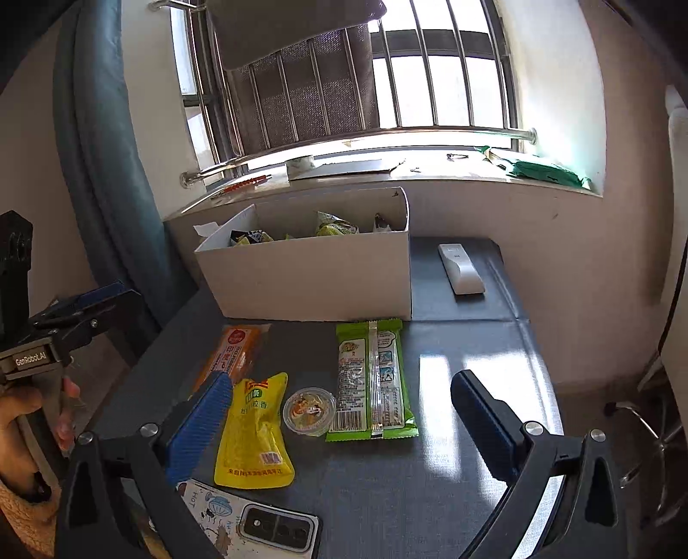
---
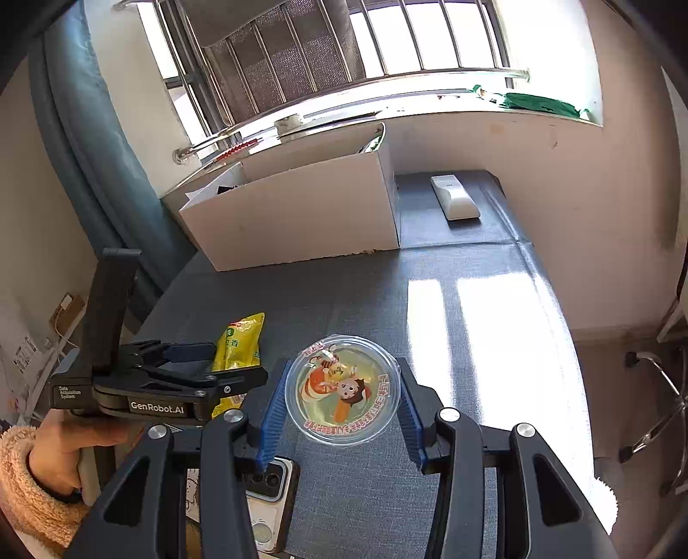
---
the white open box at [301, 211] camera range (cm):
28.4
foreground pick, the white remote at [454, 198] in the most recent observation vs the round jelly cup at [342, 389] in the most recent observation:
round jelly cup
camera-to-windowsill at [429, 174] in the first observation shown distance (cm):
48.6
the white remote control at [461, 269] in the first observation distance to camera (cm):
34.8
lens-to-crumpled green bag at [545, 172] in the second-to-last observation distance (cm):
40.6
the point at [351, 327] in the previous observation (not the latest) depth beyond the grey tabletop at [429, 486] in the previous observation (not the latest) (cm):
15.3
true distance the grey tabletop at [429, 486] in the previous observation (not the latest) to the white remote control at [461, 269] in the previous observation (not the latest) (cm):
28.5
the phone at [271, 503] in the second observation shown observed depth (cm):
13.3
